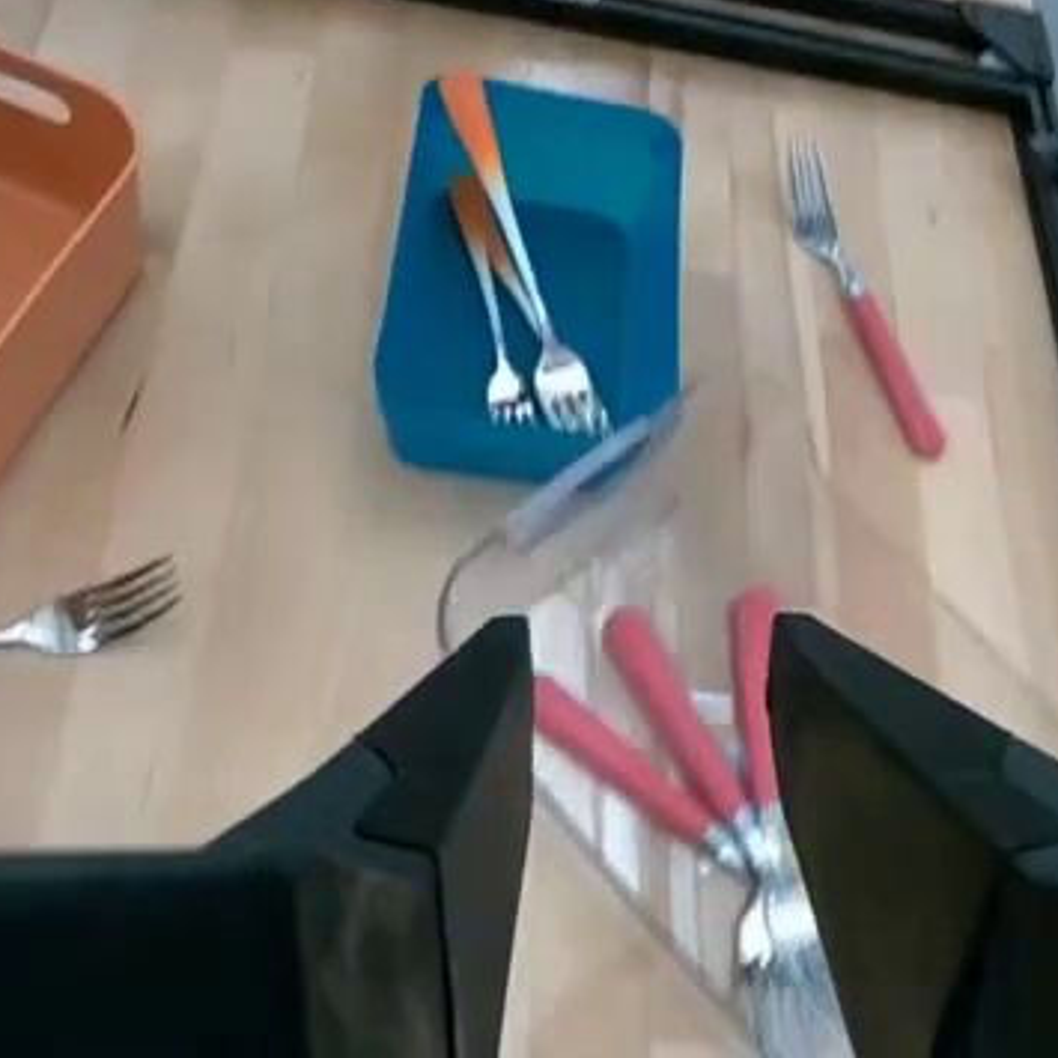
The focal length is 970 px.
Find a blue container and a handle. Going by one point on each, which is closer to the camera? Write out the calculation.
Blue container: pixel (591, 153), depth ≈ 48.7 cm
Handle: pixel (630, 639), depth ≈ 41.9 cm
Compare the depths: 41.9 < 48.7
Closer to the camera: handle
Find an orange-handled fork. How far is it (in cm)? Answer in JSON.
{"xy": [93, 615], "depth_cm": 38.9}
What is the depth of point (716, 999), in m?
0.375
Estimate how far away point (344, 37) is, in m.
0.543
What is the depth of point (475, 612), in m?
0.421
